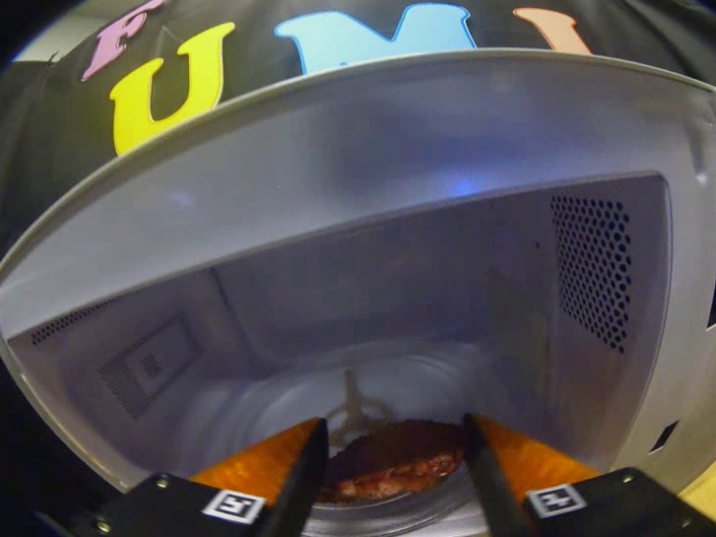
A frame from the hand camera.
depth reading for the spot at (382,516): 0.124 metres
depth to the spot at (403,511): 0.124 metres
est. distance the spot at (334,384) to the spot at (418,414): 0.086 metres
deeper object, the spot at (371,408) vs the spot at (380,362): The spot at (380,362)
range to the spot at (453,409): 0.201 metres
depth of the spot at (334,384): 0.265 metres
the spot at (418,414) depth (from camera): 0.206 metres
